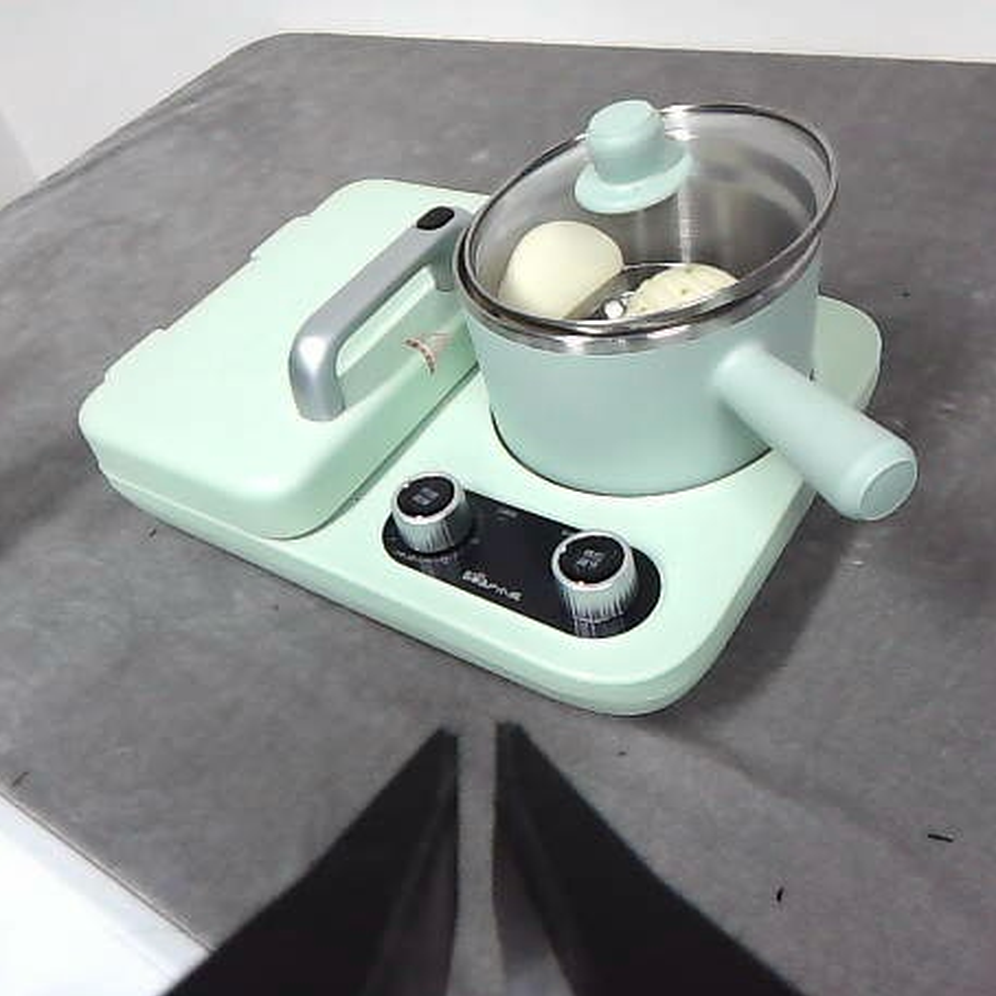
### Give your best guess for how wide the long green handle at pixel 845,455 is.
27 mm.

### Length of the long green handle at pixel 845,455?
86 mm.

